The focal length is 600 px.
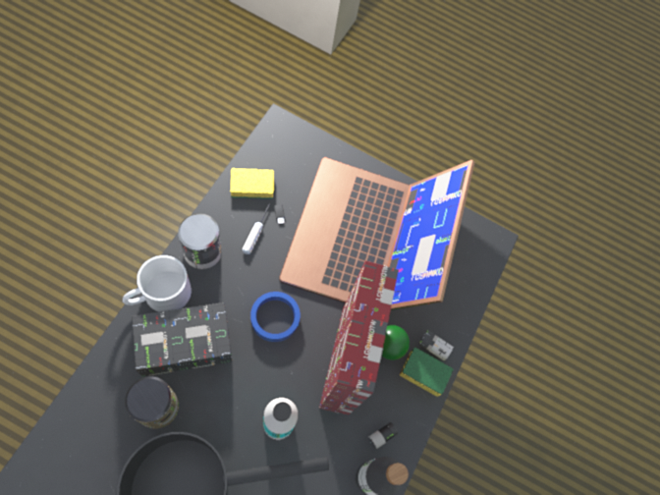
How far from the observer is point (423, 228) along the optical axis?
47.59 inches

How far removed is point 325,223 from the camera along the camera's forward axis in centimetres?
127.7

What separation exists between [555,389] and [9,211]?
69.58 inches

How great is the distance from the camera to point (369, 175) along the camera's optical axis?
133.4 centimetres

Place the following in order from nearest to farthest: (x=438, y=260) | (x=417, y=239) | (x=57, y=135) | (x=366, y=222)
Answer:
1. (x=438, y=260)
2. (x=417, y=239)
3. (x=366, y=222)
4. (x=57, y=135)

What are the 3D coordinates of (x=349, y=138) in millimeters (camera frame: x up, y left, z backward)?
(382, -68, -2115)

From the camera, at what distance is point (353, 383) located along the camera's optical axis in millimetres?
892

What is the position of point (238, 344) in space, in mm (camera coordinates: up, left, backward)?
(-187, 177, -1171)

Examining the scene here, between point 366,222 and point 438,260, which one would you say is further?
point 366,222

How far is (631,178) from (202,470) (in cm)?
186.9

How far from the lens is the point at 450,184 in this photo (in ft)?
3.957

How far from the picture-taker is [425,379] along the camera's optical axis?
45.36 inches

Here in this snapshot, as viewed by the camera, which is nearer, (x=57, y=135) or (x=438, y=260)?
(x=438, y=260)

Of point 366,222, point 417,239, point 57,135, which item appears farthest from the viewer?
point 57,135

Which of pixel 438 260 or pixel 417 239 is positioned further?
pixel 417 239

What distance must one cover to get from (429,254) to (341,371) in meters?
0.352

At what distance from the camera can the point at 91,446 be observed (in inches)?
42.31

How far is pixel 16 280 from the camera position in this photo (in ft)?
5.899

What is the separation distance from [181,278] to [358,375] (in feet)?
1.556

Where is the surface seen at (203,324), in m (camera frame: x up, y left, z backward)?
(-0.141, 0.230, -1.112)

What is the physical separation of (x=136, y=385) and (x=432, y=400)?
0.550 metres

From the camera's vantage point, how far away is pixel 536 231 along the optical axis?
205.9 centimetres

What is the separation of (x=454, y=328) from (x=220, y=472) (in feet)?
1.739
